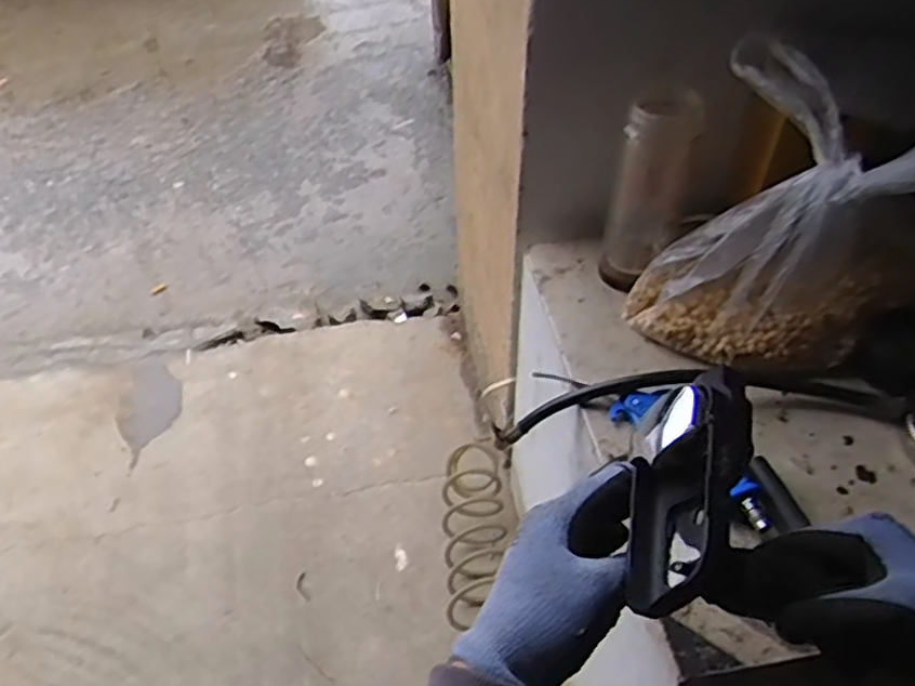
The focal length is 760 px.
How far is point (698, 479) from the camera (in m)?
0.372
